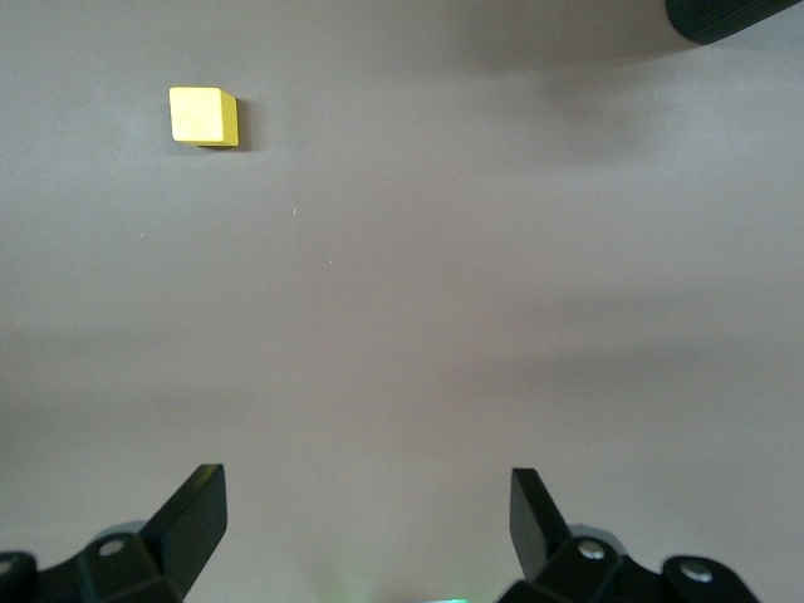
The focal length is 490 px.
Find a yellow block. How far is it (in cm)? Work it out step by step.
Location: (202, 112)
Endpoints: (171, 116), (236, 116)
Size in pixels = 236 - 171 = 65 px
True size ≈ 6.2 cm
Depth = focal length * true size / size in pixels = 490 * 6.2 / 65 = 46.7 cm
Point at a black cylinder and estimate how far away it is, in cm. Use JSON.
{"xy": [705, 21], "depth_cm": 45.9}
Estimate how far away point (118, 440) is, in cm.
59.4
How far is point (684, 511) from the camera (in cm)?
62.5
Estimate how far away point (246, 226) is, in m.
0.540
